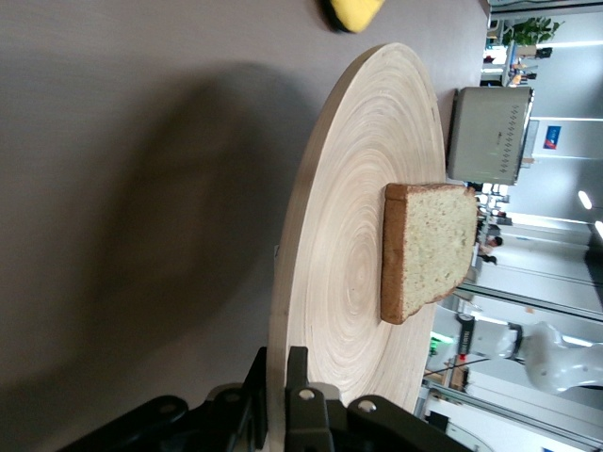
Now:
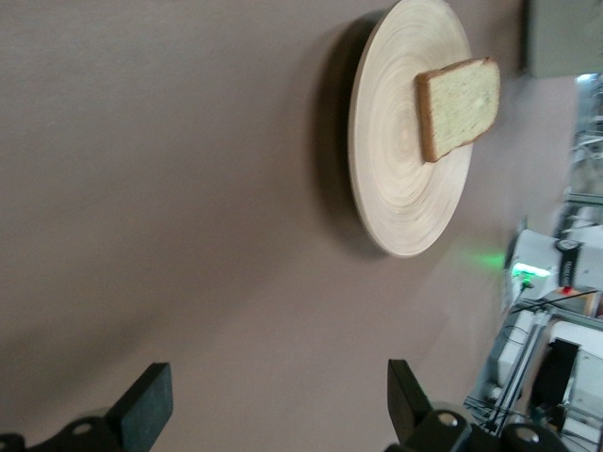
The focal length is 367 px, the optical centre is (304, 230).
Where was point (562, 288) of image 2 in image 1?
[459, 355]
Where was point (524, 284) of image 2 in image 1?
[430, 351]
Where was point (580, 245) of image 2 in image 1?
[474, 318]
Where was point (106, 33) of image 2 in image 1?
[294, 35]
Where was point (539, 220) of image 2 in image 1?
hidden
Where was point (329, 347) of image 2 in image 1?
hidden
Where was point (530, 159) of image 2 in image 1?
hidden
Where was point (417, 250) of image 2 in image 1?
hidden
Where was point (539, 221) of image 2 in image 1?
hidden
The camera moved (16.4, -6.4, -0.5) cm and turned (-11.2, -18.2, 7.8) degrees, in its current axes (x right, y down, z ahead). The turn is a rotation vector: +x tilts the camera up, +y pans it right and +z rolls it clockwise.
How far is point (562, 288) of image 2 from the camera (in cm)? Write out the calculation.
In image 1: (459, 355)
Lens distortion: small
With the camera's turn undone = (459, 355) rotated by (11.2, 18.2, -7.8) degrees = (626, 263)
Parallax in x = 626 - 562 = 64 px
Pixels from centre = 626 - 304 = 322 px
Depth = (focal length · move right - pixels from centre · move ahead) / parallax = (367 · 16.4 - 322 · (-0.5)) / 64 = (6018.8 - (-161)) / 64 = 6179.8 / 64 = 96.6 cm
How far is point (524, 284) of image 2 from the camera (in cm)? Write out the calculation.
In image 1: (430, 351)
Lens distortion: small
With the camera's turn undone = (430, 351) rotated by (11.2, 18.2, -7.8) degrees = (586, 261)
Parallax in x = 586 - 524 = 62 px
Pixels from centre = 586 - 304 = 282 px
Depth = (focal length · move right - pixels from centre · move ahead) / parallax = (367 · 16.4 - 282 · (-0.5)) / 62 = (6018.8 - (-141)) / 62 = 6159.8 / 62 = 99.4 cm
